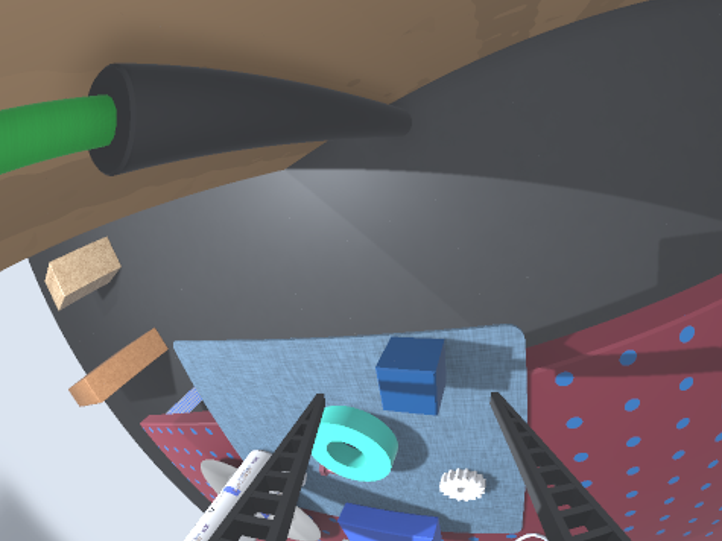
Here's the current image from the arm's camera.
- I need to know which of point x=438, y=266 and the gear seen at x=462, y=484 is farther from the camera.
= point x=438, y=266
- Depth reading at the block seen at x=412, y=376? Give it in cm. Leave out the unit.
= 15.9
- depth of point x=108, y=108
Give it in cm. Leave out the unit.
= 17.6
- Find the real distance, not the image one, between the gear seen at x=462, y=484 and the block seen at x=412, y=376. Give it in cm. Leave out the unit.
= 13.1
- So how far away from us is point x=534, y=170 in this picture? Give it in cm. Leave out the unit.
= 83.5
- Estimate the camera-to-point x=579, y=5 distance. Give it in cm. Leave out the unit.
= 49.5
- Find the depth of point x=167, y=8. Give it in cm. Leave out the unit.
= 18.1
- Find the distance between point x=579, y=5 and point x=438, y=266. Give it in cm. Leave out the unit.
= 86.4
